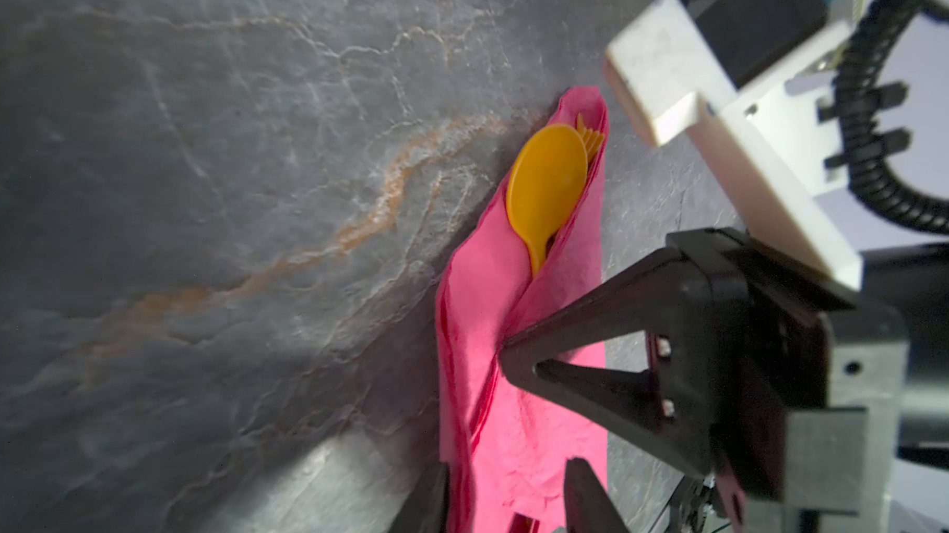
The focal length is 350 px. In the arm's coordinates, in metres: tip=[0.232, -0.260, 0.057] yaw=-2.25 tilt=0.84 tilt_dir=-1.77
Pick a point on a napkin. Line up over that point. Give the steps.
Napkin: pixel (514, 407)
Where the gripper would land: (409, 424)
Error right in the image ≈ 0.050 m
Error up in the image ≈ -0.009 m, after correcting for the viewing angle (in raw pixels, the point is above the landing spot)
Image right, in the arm's axes = (cos(yaw), sin(yaw)) = (cos(-2.25), sin(-2.25)) = (-0.628, -0.778)
Image up, in the arm's axes = (-sin(yaw), cos(yaw)) = (0.778, -0.628)
Move = error right × image right + error up × image up = 0.050 × (-0.628, -0.778) + (-0.009) × (0.778, -0.628) = (-0.038, -0.033) m
Goal = tip + move = (0.232, -0.260) + (-0.038, -0.033) = (0.194, -0.293) m
Length of the move = √((-0.038)² + (-0.033)²) = 0.050 m
Lined up before moving (within 0.02 m)? 0.050 ≥ 0.02, so no
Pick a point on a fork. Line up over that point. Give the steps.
Fork: pixel (590, 133)
Where the gripper would land: (409, 424)
Error right in the image ≈ 0.076 m
Error up in the image ≈ 0.104 m
Image right, in the arm's axes = (cos(yaw), sin(yaw)) = (cos(-2.25), sin(-2.25)) = (-0.628, -0.778)
Image up, in the arm's axes = (-sin(yaw), cos(yaw)) = (0.778, -0.628)
Move = error right × image right + error up × image up = 0.076 × (-0.628, -0.778) + 0.104 × (0.778, -0.628) = (0.033, -0.124) m
Goal = tip + move = (0.232, -0.260) + (0.033, -0.124) = (0.265, -0.384) m
Length of the move = √(0.033² + (-0.124)²) = 0.128 m
Lined up before moving (within 0.02 m)? 0.128 ≥ 0.02, so no
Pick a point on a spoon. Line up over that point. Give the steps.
Spoon: pixel (547, 185)
Where the gripper would land: (409, 424)
Error right in the image ≈ 0.057 m
Error up in the image ≈ 0.082 m
Image right, in the arm's axes = (cos(yaw), sin(yaw)) = (cos(-2.25), sin(-2.25)) = (-0.628, -0.778)
Image up, in the arm's axes = (-sin(yaw), cos(yaw)) = (0.778, -0.628)
Move = error right × image right + error up × image up = 0.057 × (-0.628, -0.778) + 0.082 × (0.778, -0.628) = (0.028, -0.096) m
Goal = tip + move = (0.232, -0.260) + (0.028, -0.096) = (0.260, -0.356) m
Length of the move = √(0.028² + (-0.096)²) = 0.100 m
Lined up before moving (within 0.02 m)? 0.100 ≥ 0.02, so no
